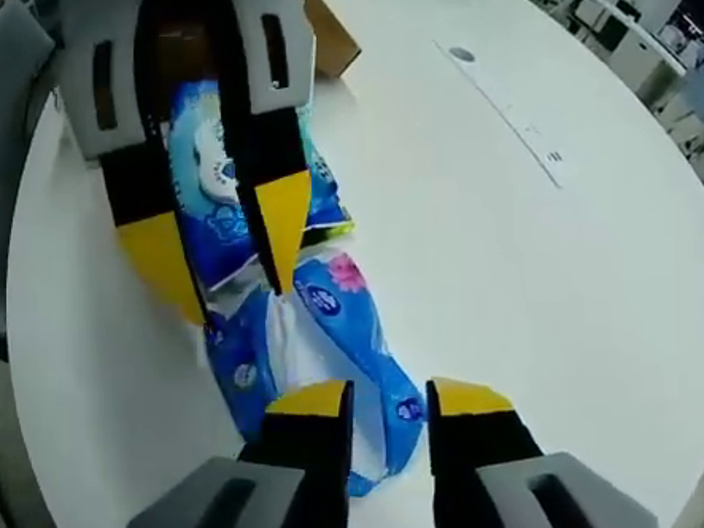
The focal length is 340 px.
Tell me the distance between the camera and the spot at pixel (483, 188). [cm] Format: JSON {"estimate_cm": 29.3}
Distance to the spot at pixel (428, 7) exceeds distance to the spot at pixel (263, 323) by how much in cm? Format: JSON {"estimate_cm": 32.0}
Depth to the spot at pixel (161, 91), please. [cm] Format: JSON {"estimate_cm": 23.8}
Please estimate how far the spot at pixel (263, 323) lies from the spot at pixel (483, 188). [cm] Format: JSON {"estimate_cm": 23.6}
which of the spot at pixel (606, 7) and the spot at pixel (364, 225) does the camera see from farther away
Format: JSON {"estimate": "spot at pixel (606, 7)"}
how far the spot at pixel (161, 91) from the spot at pixel (606, 7)
[cm] Format: JSON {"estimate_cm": 362.3}
Find the depth of the spot at pixel (496, 320). [cm] Format: JSON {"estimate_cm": 23.8}
